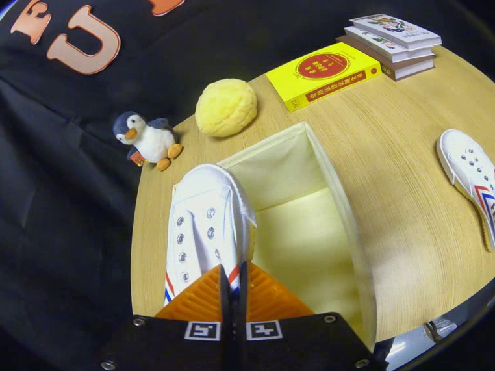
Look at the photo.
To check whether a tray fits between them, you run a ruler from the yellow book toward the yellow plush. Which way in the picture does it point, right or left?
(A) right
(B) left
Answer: (B)
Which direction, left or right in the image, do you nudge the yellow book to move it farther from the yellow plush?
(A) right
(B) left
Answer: (A)
